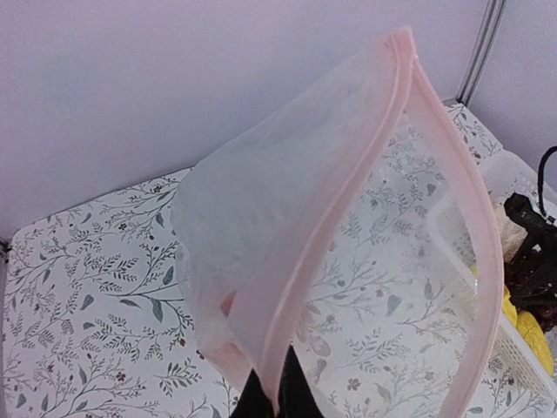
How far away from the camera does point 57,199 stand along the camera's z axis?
0.469 metres

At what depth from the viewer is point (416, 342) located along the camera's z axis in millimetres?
337

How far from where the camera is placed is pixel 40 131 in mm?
358

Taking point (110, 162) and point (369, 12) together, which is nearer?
point (369, 12)

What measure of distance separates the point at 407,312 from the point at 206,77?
0.450 metres

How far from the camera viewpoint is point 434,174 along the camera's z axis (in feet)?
1.619

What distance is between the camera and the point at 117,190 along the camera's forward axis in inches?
20.23

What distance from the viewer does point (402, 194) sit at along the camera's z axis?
47.2cm

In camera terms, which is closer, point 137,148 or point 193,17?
point 193,17

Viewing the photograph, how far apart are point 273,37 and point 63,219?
505 mm

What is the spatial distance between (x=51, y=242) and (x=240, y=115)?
43.2cm

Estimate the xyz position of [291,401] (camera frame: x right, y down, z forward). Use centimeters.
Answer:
(0.4, 4.8, 6.1)

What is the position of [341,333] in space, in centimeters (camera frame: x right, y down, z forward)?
(8.5, 16.6, 35.5)

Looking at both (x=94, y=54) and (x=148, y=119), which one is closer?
(x=94, y=54)

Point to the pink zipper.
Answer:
[327,223]

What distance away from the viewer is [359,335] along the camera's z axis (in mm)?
351

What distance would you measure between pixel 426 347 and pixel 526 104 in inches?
22.53

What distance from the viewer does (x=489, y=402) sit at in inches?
10.63
